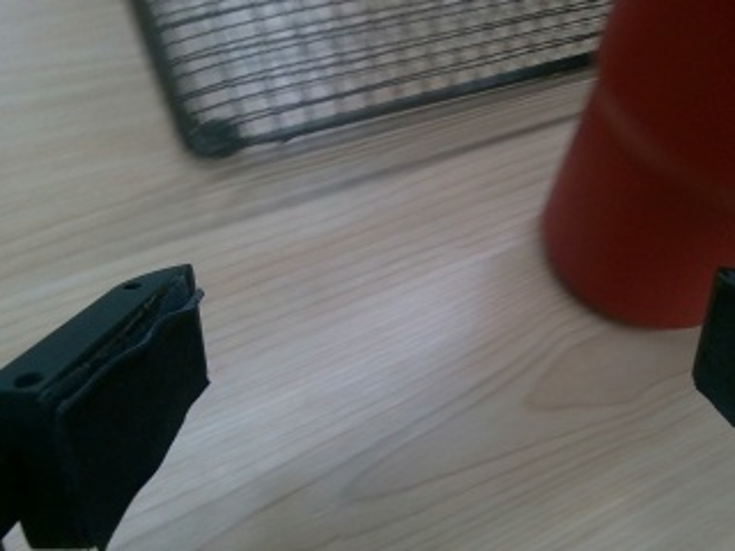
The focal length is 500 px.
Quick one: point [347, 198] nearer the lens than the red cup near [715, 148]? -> No
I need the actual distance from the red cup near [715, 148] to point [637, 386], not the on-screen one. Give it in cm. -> 8.0 cm
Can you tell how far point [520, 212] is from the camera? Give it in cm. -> 19.7 cm
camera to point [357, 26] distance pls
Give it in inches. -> 10.5 in
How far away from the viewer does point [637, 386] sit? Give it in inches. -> 6.1 in
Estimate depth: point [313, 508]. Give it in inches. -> 5.4 in
